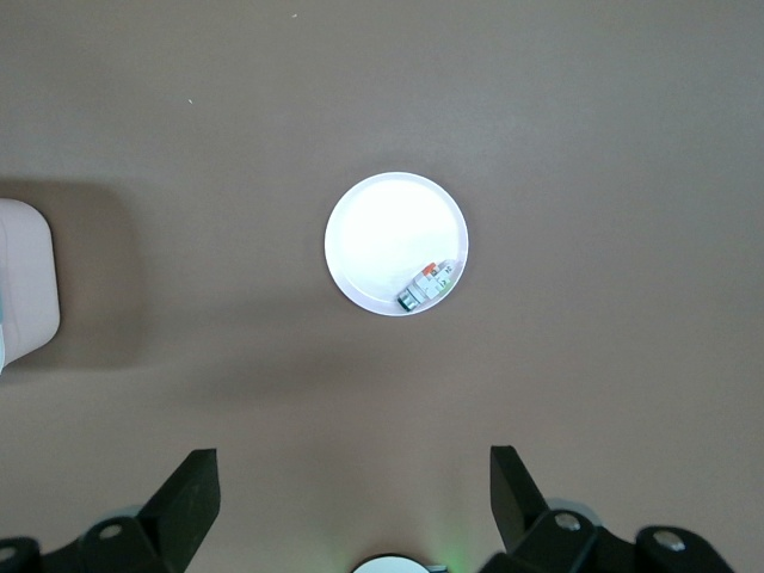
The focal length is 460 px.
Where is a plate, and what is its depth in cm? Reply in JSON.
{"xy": [396, 223], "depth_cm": 60.2}
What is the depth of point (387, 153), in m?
0.591
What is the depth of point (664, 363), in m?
0.640
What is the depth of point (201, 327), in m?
0.628
